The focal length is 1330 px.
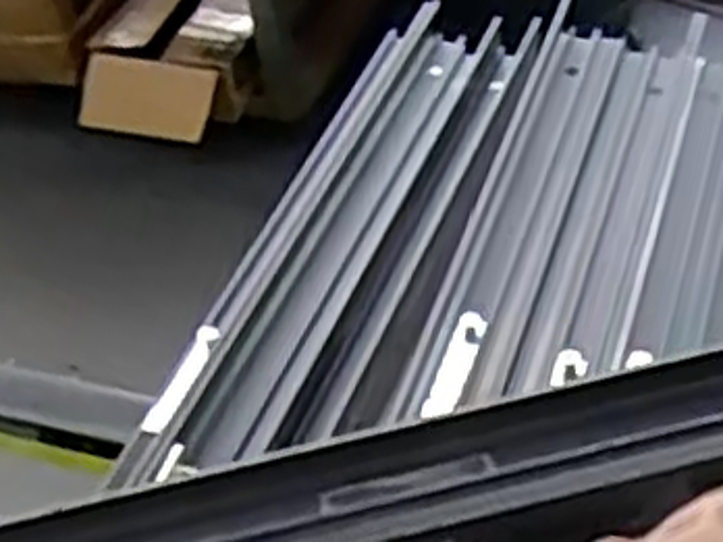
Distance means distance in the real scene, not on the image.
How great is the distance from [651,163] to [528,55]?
0.124m

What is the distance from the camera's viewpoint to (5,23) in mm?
2258

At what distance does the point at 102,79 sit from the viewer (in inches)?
89.16

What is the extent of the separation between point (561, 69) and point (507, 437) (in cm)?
46.2

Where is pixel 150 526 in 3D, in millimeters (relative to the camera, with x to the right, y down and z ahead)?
(-96, 117, 605)

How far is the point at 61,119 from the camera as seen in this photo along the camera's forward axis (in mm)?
2325

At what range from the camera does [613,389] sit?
2.055 feet

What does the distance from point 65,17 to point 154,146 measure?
0.821 ft

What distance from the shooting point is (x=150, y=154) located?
7.474 feet

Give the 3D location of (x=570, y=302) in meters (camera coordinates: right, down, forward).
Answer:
(0.174, 0.026, 1.106)

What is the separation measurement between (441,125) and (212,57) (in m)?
1.267

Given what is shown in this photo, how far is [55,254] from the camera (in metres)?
2.344

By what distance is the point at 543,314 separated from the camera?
43.52 inches

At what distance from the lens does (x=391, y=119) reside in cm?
103.1

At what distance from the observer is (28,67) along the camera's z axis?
2.327 meters

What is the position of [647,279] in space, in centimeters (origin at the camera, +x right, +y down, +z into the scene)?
(23.5, 0.7, 109.0)
